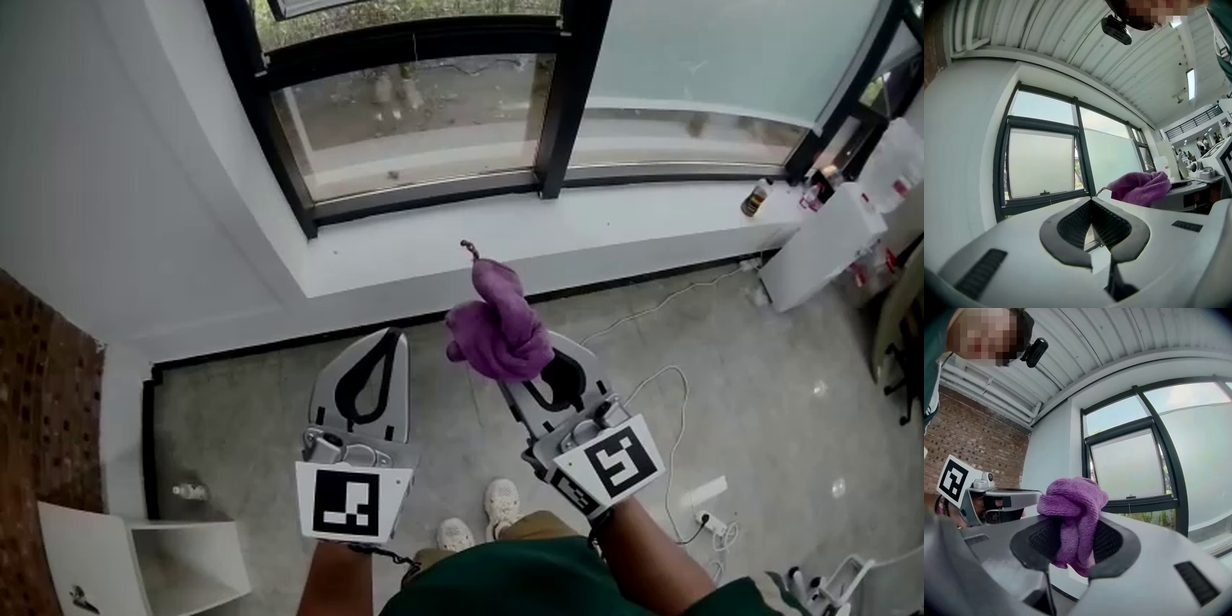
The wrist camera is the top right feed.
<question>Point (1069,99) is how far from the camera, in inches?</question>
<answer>55.0 inches</answer>
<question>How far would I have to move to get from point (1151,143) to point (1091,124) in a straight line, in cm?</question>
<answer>230.0 centimetres</answer>
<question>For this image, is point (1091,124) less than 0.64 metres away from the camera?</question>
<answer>no</answer>
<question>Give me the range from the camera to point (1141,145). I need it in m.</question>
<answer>2.241 metres</answer>
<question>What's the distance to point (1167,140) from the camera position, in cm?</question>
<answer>193.9 centimetres</answer>
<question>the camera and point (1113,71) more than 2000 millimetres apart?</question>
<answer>no</answer>
